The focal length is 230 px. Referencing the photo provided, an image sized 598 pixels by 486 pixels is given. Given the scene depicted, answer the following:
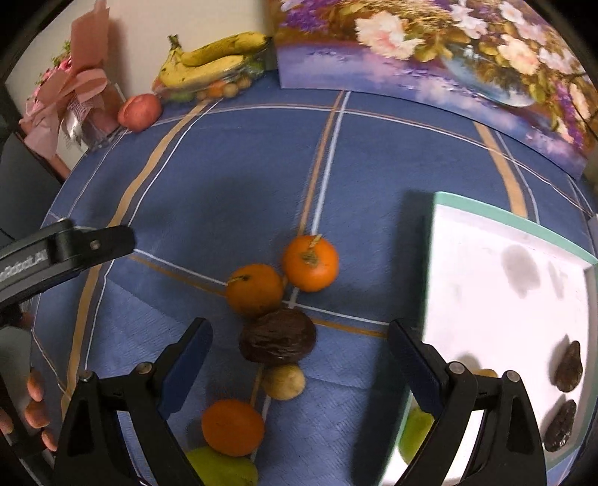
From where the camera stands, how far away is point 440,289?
0.14 meters

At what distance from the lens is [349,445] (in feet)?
0.35

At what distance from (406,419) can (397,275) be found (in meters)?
0.10

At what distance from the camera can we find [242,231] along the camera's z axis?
178 mm

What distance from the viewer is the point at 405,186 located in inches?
6.88

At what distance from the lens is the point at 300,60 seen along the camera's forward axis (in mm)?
231

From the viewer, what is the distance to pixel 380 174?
0.598ft

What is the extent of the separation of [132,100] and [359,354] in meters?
0.51

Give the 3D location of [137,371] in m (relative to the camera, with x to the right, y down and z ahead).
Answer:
(-0.059, 0.042, 0.061)

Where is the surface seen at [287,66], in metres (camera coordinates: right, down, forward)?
(-0.015, -0.269, 0.243)

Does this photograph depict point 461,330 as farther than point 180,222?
No

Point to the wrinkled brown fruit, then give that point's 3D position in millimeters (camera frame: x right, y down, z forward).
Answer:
(277, 341), at (-11, 45, 116)

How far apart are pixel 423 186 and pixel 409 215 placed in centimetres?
3.6

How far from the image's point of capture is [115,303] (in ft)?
0.55

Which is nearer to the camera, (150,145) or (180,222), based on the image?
(180,222)

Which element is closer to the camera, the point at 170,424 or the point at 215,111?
the point at 170,424

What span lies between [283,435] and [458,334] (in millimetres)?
136

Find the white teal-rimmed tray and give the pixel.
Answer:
(505,299)

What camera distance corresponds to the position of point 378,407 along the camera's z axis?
0.12 meters
